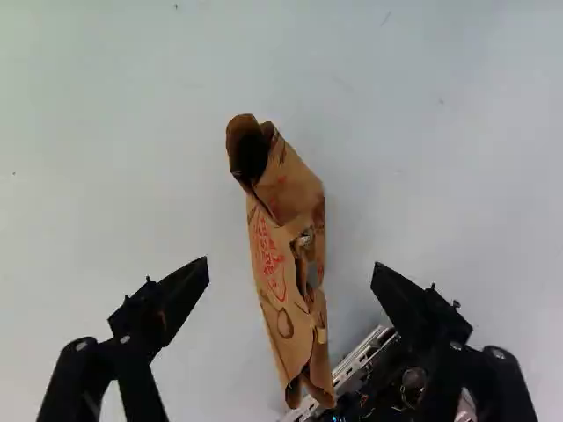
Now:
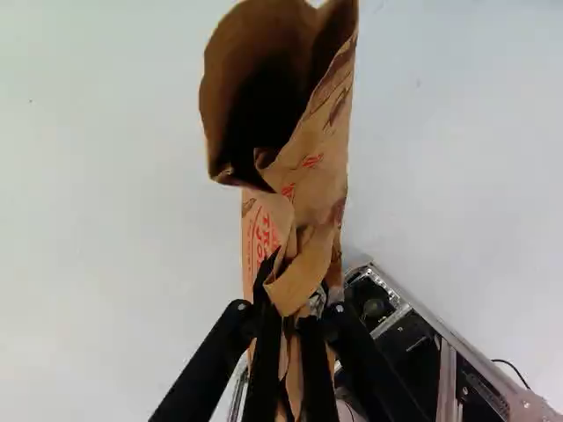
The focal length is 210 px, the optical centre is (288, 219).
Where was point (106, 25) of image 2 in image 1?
[78, 82]
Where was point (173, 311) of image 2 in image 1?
[188, 377]
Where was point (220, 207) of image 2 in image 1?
[225, 265]
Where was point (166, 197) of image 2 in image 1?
[167, 260]
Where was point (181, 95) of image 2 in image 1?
[169, 149]
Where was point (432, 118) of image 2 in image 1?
[462, 139]
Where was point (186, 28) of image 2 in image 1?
[166, 73]
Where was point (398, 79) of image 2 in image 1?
[416, 99]
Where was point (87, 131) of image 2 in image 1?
[75, 199]
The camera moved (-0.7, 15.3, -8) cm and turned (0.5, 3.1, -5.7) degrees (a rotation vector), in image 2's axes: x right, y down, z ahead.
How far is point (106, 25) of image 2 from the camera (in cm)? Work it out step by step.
Same point in image 1: (78, 82)
Lens distortion: too large to triangulate
Estimated depth ≈ 57.6 cm
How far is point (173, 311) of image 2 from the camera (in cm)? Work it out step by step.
Same point in image 1: (188, 377)
Lens distortion: small
Corrected for the turn = (188, 377) rotated by (-0.5, -3.1, 5.7) degrees = (157, 373)
Disparity in y = 373 - 311 = 62 px
Pixels from centre = 373 - 219 = 154 px
Depth = (focal length × move down - pixels from centre × move ahead) / disparity = (210 × 15.3 - 154 × (-8)) / 62 = (3213 - (-1232)) / 62 = 4445 / 62 = 71.7 cm
